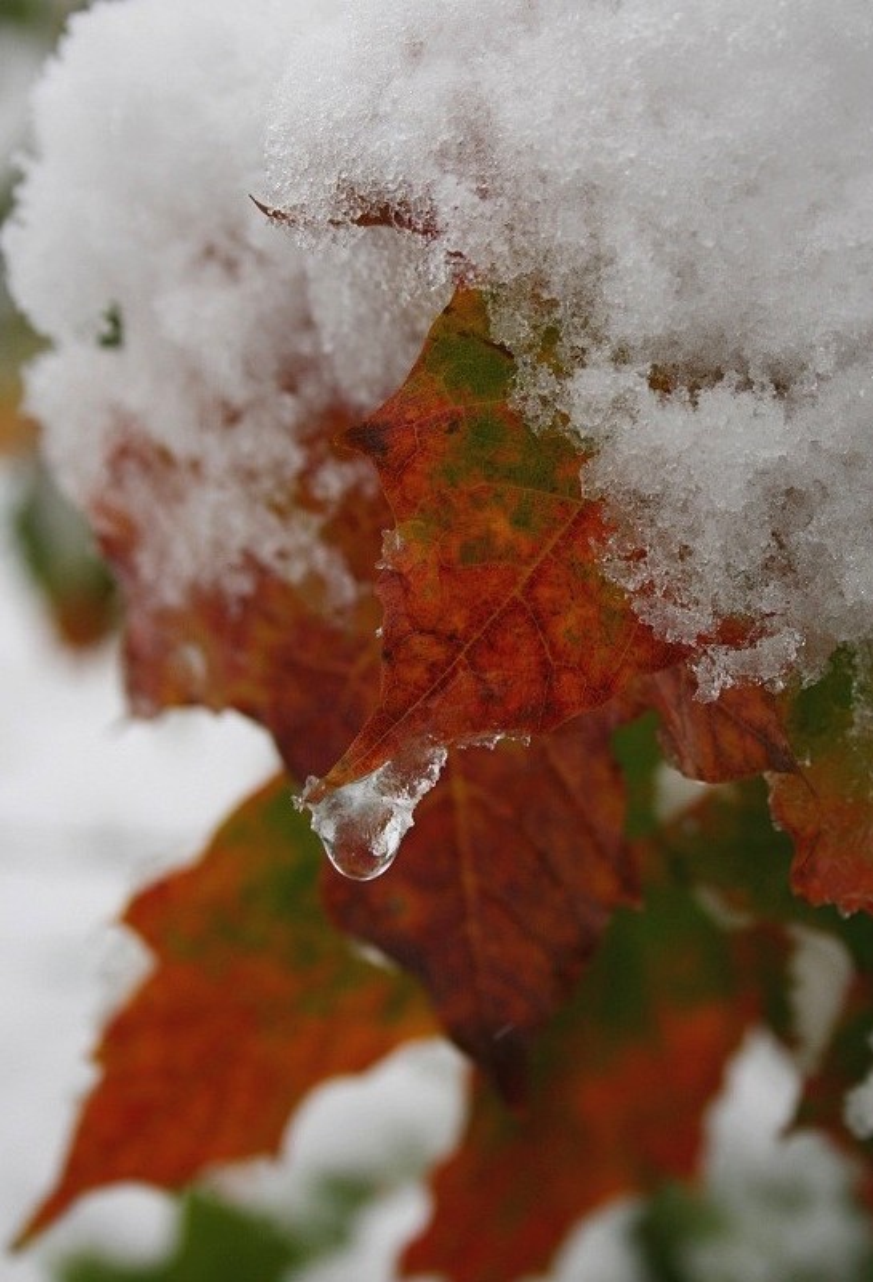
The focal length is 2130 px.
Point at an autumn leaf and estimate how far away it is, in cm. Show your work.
Location: (484, 563)
Opposite edges: (460, 289), (503, 731)
Size in pixels = sqrt((503 - 460)^2 + (731 - 289)^2) = 444 px
Real size ≈ 3.8 cm
Depth = focal length * real size / size in pixels = 2130 * 3.8 / 444 = 18.2 cm
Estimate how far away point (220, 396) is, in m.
0.23
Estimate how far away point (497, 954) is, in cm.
23.8
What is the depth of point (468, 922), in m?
0.24
